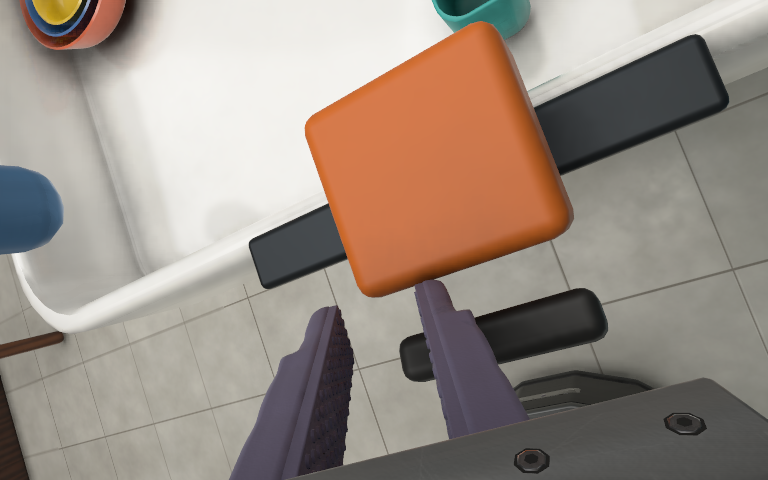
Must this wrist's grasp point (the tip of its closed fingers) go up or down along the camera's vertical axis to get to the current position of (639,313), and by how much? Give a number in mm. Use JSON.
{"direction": "down", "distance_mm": 125}

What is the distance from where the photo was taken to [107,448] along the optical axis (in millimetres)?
1791

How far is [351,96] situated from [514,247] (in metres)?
0.09

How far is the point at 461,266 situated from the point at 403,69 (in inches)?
3.10

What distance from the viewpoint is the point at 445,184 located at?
173 millimetres

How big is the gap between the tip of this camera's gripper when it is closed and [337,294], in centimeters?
113.2

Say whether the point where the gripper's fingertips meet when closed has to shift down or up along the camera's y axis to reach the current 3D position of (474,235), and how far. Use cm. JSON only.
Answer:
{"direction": "up", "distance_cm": 3.4}

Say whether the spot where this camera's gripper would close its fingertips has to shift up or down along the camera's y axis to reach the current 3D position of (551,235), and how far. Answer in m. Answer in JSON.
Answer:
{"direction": "up", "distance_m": 0.034}

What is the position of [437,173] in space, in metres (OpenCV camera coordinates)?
(0.020, -0.025, 0.174)

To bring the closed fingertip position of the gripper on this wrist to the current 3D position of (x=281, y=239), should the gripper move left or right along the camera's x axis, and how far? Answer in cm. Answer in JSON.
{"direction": "left", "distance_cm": 6.3}

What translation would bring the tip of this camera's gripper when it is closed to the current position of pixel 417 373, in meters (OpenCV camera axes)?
(0.014, 0.024, 0.012)

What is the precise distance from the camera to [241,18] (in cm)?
45.4

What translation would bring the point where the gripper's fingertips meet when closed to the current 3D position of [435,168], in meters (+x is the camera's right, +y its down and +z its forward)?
(0.020, -0.059, -0.009)

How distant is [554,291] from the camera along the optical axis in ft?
3.47

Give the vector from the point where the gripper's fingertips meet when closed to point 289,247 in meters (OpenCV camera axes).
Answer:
(-0.057, -0.028, 0.098)

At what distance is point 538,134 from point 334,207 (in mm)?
85

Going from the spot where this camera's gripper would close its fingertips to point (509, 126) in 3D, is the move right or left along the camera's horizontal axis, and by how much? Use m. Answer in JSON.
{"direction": "right", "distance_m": 0.044}

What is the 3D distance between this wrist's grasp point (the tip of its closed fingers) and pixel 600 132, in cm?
12.7

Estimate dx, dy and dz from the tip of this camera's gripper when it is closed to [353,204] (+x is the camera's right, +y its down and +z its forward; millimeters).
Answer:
(-12, -47, 7)

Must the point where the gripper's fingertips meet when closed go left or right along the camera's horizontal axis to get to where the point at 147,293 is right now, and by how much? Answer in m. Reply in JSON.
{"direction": "left", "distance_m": 0.188}
